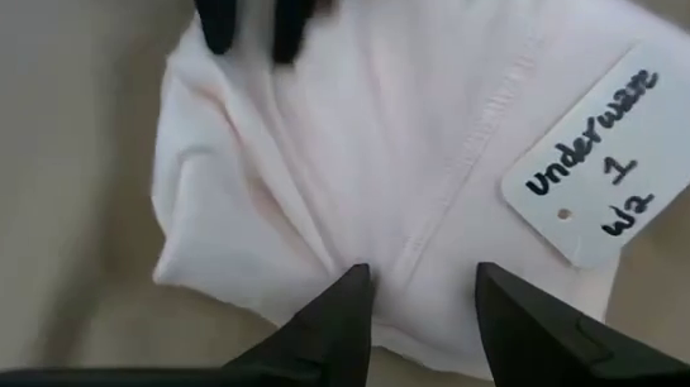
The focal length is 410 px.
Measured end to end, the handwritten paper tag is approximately 5 cm.
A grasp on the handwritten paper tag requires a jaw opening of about 3 cm.
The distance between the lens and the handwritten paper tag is 10 cm.
